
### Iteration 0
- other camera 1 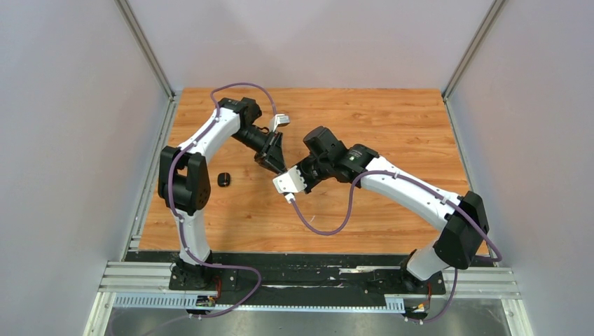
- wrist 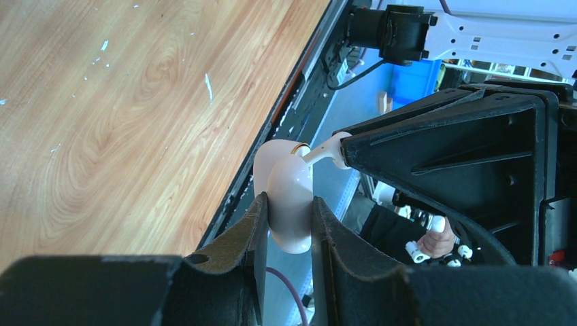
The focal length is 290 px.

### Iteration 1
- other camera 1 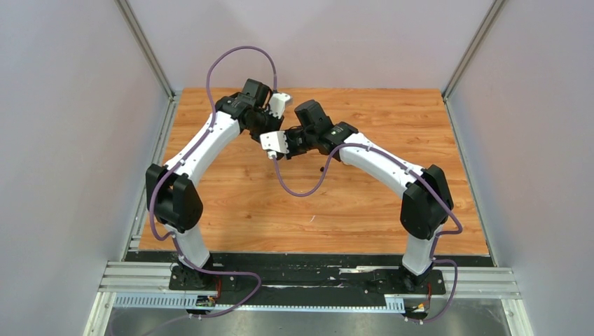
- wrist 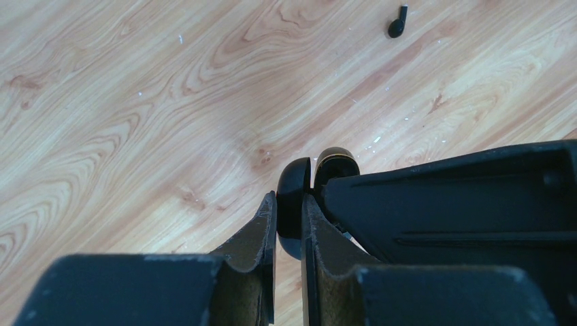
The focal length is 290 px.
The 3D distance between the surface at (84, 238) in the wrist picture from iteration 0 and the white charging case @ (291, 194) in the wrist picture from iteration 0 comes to 20.5 centimeters.
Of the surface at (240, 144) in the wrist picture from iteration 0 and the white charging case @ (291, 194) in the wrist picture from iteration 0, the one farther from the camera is the surface at (240, 144) in the wrist picture from iteration 0.
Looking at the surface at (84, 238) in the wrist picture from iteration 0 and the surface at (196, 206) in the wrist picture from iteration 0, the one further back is the surface at (196, 206) in the wrist picture from iteration 0.
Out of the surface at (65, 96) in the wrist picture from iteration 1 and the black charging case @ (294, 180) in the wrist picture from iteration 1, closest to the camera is the black charging case @ (294, 180) in the wrist picture from iteration 1.
